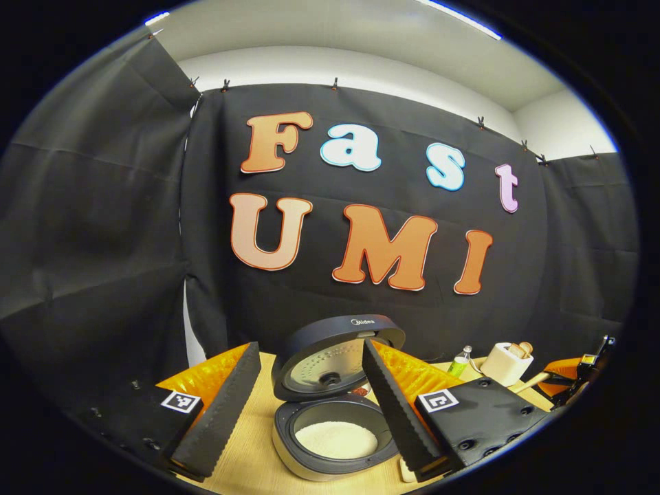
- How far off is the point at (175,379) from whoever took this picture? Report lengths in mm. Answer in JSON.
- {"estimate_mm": 76}
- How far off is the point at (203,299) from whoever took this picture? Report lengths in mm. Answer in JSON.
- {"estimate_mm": 860}
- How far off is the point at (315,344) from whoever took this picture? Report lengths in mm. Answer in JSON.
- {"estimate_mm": 265}
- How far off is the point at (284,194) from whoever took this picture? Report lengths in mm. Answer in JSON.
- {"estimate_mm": 794}
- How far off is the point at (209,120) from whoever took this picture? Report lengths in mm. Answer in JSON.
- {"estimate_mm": 760}
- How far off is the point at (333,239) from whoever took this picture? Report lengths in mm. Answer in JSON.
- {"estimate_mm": 793}
